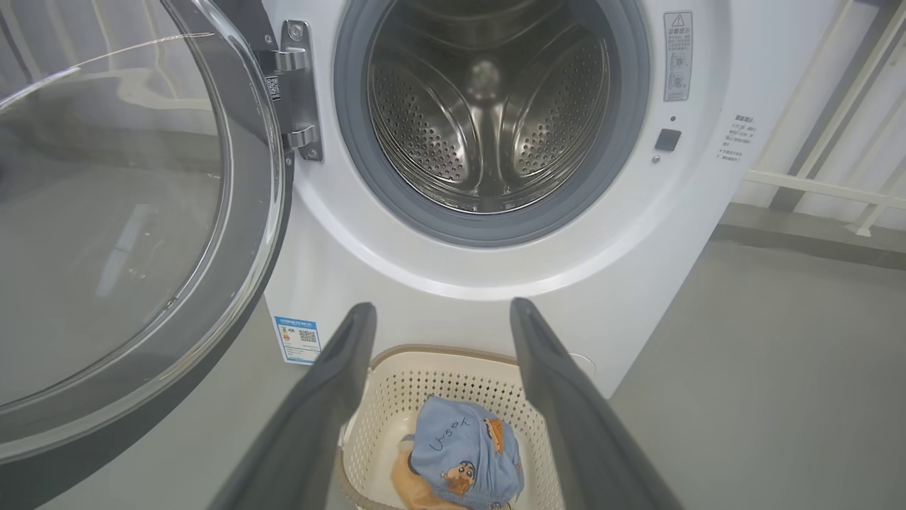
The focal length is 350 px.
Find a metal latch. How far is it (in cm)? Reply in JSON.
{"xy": [287, 68], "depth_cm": 33.7}
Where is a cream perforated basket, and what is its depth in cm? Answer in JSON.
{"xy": [413, 374], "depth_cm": 54.4}
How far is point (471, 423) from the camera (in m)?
0.456
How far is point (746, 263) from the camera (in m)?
1.152
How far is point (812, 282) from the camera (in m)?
1.099
